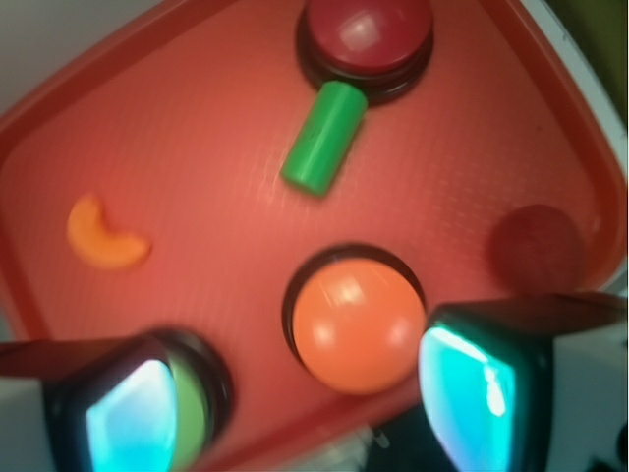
> Distance from camera to the surface at x=217, y=409: does it exceed 14 cm?
yep
> What distance separates the surface at x=162, y=333 from the surface at x=214, y=111 in centimetres? Leave out the unit.
15.7
> what is distance of the surface at x=162, y=333 to the camera
(Unit: centimetres) Leave out the unit.
21.5
> Estimate the camera's range to the surface at x=214, y=111. (Unit: centimetres) Leave out the unit.
22.6
> How far back from the lens is the surface at x=222, y=164 in centimetres? Leave out the unit.
22.4
> What's the camera depth reading for the surface at x=359, y=213 in centimetres? Leave out the unit.
21.6
> What is the depth value of the surface at x=106, y=176 in centimetres? Leave out the unit.
23.1
